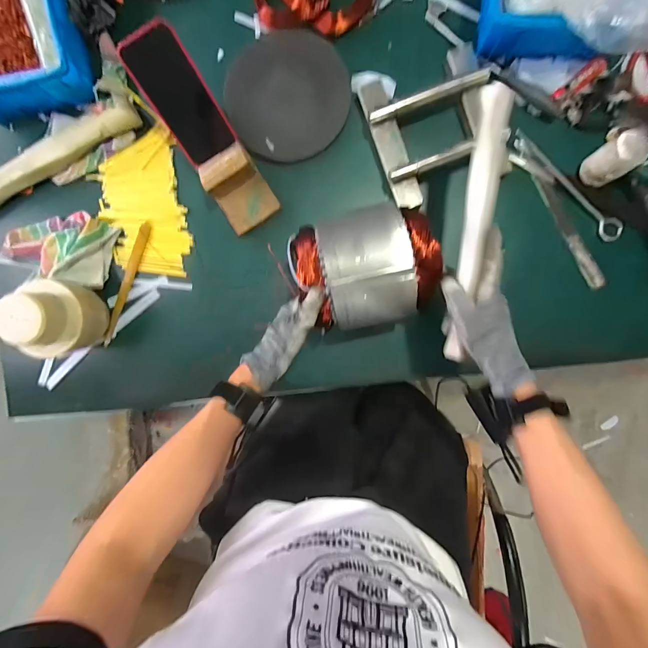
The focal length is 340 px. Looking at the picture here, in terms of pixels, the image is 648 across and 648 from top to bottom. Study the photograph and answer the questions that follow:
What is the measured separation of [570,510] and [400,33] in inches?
25.99

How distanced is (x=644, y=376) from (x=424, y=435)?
1.20 metres

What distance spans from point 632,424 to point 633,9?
1.35 m

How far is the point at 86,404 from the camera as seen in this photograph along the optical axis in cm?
58.9

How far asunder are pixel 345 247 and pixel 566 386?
1231mm

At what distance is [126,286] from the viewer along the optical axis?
1.852 feet

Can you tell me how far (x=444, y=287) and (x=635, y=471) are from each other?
1459 millimetres

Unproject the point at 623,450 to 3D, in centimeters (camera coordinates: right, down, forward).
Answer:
(110.7, 46.6, 127.2)

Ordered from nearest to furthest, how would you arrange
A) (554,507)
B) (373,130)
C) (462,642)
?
1. (462,642)
2. (554,507)
3. (373,130)

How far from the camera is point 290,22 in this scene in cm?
53.6

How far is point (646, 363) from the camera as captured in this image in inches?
46.28

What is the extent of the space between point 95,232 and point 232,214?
22.4 cm

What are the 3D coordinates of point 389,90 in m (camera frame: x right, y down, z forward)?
(0.100, -0.356, 0.527)

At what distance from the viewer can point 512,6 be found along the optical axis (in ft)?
1.51

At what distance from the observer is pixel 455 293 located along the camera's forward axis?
1.282ft

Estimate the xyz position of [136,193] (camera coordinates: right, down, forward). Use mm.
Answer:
(-303, -210, 556)

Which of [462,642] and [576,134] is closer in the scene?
[462,642]

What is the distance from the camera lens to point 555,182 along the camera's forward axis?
1.704 feet

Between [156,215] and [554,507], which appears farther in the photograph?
[156,215]

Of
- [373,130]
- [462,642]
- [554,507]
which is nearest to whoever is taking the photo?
[462,642]

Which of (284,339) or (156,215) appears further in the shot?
(156,215)

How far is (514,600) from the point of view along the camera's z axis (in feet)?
2.10

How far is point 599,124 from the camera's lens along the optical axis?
0.51 metres
